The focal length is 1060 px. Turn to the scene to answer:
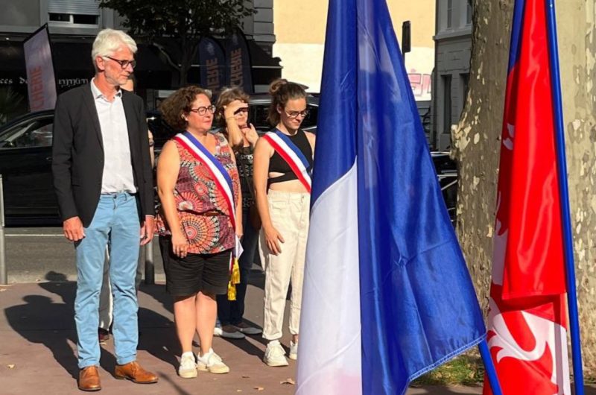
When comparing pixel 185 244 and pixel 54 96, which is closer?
pixel 185 244

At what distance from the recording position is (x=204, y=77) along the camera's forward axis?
80.5 ft

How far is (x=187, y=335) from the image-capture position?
244 inches

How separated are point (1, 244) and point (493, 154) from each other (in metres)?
5.11

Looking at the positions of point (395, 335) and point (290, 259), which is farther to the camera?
point (290, 259)

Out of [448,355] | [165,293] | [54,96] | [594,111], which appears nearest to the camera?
[448,355]

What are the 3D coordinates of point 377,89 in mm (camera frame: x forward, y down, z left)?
(3508, -359, -263)

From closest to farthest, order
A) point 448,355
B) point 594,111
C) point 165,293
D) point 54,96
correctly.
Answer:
point 448,355, point 594,111, point 165,293, point 54,96

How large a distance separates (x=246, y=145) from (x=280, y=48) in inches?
1398

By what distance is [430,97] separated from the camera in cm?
4250

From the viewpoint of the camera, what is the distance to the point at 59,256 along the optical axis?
11609mm

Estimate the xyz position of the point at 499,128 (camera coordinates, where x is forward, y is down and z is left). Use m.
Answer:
(5.89, -0.38, -1.12)

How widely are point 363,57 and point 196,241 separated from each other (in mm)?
2805

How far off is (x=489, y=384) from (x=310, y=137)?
9.42 feet

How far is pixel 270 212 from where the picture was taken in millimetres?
6430

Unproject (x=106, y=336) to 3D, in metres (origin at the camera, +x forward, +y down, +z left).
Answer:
(7.12, 0.93, 1.29)

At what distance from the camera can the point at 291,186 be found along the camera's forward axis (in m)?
6.42

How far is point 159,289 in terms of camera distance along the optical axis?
364 inches

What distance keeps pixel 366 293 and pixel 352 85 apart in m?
0.69

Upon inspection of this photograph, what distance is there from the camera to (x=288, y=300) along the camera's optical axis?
8719mm

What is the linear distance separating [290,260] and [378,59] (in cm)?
308

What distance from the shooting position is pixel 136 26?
2494 centimetres

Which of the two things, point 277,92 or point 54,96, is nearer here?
point 277,92
